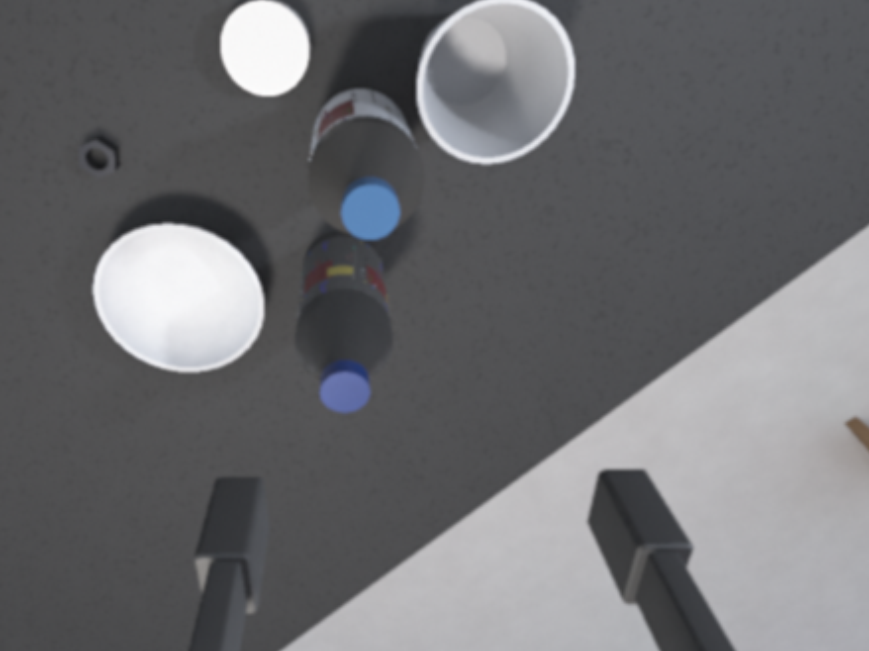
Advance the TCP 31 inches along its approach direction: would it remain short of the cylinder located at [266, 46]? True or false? False.
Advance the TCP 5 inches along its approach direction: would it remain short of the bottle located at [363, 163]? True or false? True.
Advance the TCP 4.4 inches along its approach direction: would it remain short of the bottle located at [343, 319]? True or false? True.
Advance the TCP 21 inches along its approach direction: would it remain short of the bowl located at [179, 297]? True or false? False.
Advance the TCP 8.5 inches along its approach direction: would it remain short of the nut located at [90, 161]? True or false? True.
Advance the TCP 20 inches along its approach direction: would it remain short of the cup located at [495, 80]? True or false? False.
